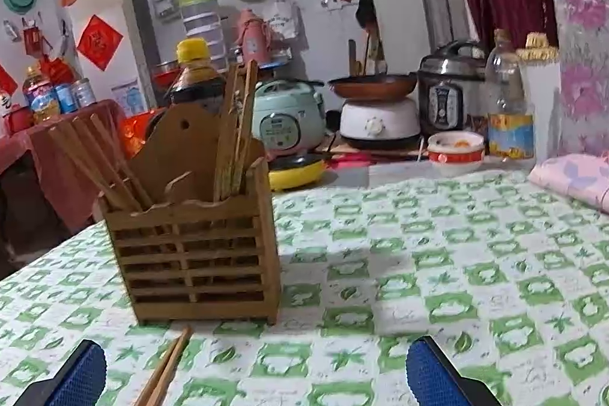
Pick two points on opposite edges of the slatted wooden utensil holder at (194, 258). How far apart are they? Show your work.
True size ≈ 20.2 cm
Edges: (173, 106), (200, 320)
Size in pixels = √((200 - 173)² + (320 - 106)²) = 216 px
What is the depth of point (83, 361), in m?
0.096
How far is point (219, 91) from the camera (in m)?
0.340
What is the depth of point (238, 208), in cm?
28.8
